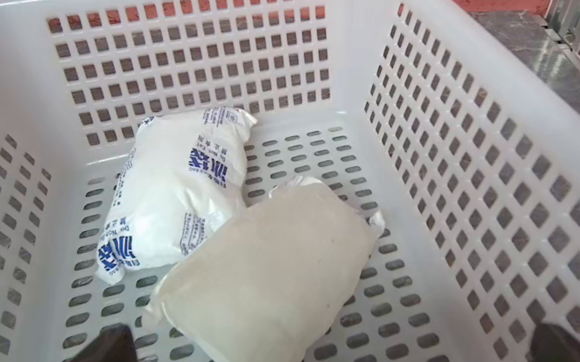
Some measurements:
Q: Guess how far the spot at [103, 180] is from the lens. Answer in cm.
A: 27.9 centimetres
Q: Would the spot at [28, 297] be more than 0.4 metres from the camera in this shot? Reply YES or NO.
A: NO
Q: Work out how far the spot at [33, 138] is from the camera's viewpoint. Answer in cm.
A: 25.1 centimetres
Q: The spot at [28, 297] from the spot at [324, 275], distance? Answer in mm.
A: 142 millimetres
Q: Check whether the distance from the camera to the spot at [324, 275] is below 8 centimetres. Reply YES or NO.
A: NO
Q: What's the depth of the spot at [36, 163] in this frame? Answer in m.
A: 0.252 metres
